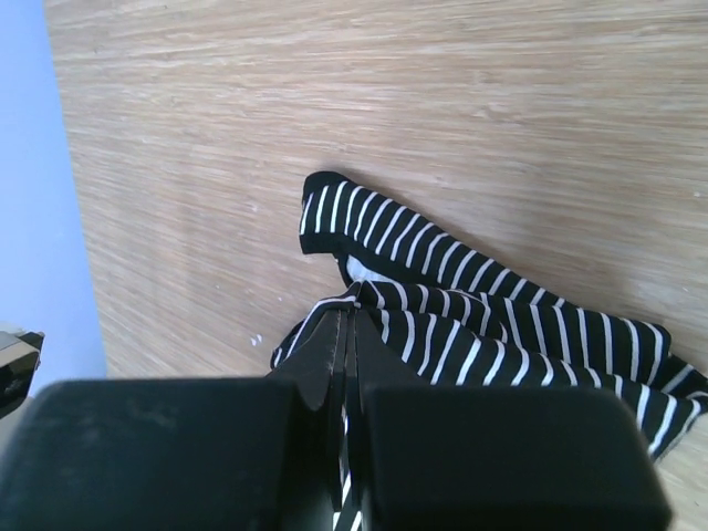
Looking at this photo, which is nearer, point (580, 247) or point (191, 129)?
point (580, 247)

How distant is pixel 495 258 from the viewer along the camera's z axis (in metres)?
0.221

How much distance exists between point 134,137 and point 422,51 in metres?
0.313

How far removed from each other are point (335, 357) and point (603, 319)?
147 mm

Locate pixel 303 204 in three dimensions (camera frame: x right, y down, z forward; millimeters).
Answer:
(-34, -39, 280)

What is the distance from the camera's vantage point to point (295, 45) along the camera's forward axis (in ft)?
0.872

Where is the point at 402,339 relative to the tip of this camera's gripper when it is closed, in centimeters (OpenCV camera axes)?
(2.2, 1.3, 3.0)

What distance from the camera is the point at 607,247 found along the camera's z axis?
0.188m

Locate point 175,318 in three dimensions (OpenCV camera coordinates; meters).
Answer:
(-0.188, 0.055, 0.450)

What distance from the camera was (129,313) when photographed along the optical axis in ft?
1.706

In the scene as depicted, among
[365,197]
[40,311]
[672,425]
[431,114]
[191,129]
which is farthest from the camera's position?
[40,311]

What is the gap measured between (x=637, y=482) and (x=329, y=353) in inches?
2.91

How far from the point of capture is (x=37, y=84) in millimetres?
504

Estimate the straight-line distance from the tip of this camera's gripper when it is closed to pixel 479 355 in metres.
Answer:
0.064

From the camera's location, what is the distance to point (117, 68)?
40.0cm

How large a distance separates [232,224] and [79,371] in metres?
0.469

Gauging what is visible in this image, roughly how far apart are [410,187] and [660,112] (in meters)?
0.116

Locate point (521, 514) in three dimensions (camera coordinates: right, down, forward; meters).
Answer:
(0.011, 0.017, 0.029)

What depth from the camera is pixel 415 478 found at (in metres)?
0.030

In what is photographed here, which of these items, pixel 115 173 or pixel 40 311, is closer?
pixel 115 173

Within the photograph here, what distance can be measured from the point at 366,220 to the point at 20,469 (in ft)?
0.739

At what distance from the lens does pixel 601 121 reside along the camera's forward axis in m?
0.178

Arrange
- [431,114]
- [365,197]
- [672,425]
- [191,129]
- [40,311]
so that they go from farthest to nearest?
[40,311] → [191,129] → [365,197] → [431,114] → [672,425]

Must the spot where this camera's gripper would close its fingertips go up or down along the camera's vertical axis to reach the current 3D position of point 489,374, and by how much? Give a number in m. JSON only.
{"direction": "down", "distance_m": 0.027}

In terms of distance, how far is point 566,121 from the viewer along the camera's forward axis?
18.6 centimetres

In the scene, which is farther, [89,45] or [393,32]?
[89,45]

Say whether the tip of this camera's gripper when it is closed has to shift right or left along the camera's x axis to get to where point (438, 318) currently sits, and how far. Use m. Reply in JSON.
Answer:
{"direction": "right", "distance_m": 0.039}
